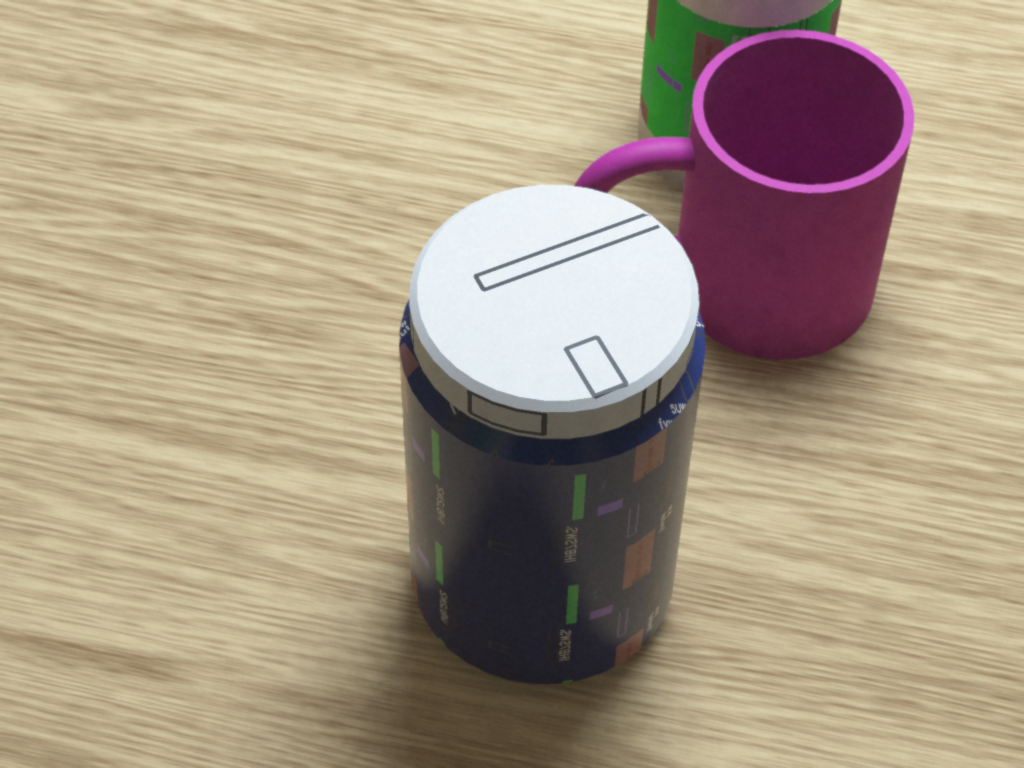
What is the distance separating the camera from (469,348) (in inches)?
20.46

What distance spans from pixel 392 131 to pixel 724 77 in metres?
0.135

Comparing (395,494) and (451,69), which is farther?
(451,69)

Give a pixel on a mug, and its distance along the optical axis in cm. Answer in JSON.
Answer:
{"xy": [769, 232], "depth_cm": 64.1}

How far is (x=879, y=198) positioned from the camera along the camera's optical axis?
0.639 meters

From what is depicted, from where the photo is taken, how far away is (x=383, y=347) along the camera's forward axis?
27.19 inches

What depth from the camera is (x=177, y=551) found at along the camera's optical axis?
645 mm

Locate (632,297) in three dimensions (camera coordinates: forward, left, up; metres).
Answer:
(0.529, -0.029, 0.021)

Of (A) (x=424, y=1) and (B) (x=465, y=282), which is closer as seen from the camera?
(B) (x=465, y=282)

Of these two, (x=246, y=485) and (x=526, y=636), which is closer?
(x=526, y=636)

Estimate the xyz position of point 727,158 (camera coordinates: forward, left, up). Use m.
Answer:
(0.632, -0.063, 0.066)

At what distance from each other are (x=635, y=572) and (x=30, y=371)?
219mm

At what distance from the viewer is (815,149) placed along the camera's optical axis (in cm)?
69.8

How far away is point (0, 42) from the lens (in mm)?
768

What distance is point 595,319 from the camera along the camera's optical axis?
0.525 meters

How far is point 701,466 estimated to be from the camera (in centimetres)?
66.5

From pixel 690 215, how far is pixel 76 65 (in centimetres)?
23.6

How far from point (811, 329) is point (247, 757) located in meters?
0.219
